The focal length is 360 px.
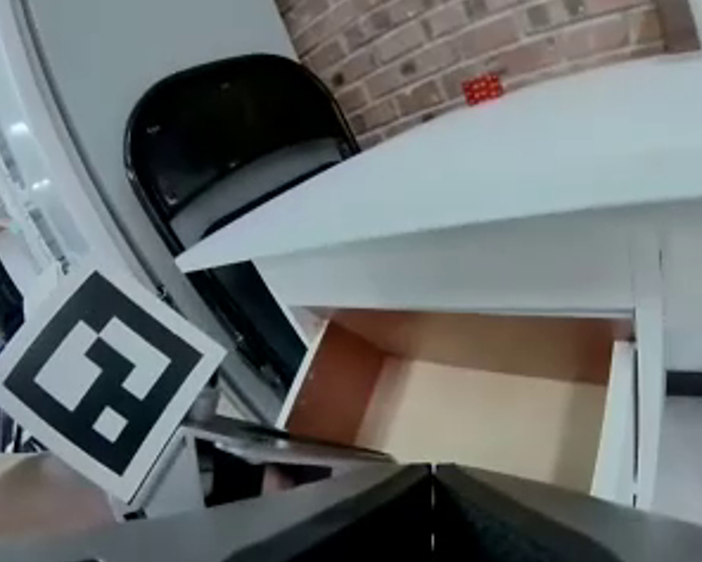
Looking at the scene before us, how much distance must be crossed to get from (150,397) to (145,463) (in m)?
0.02

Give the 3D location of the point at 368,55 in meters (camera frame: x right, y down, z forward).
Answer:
(0.018, -0.444, 0.652)

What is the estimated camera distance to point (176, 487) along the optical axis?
112 millimetres

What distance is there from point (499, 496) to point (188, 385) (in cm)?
10.2

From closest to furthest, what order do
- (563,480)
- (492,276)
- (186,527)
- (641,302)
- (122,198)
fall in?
(186,527) < (641,302) < (492,276) < (563,480) < (122,198)

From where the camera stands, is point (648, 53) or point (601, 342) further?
point (648, 53)

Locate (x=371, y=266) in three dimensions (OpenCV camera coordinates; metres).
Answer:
(0.011, -0.008, 0.200)

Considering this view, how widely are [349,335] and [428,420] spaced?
0.10 metres

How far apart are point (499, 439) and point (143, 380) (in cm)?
24.2

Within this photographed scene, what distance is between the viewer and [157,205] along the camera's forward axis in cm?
45.7

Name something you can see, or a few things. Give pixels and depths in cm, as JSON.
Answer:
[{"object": "black chair", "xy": [231, 150], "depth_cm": 52.9}, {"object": "drawer", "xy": [489, 413], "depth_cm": 26.1}]

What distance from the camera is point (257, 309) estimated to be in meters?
0.51

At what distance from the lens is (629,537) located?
48 mm

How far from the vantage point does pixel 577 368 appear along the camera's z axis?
19.2cm

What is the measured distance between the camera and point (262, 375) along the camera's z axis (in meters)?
0.52

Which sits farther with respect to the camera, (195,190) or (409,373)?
(195,190)

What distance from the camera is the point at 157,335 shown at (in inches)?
4.82

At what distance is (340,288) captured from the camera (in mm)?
238
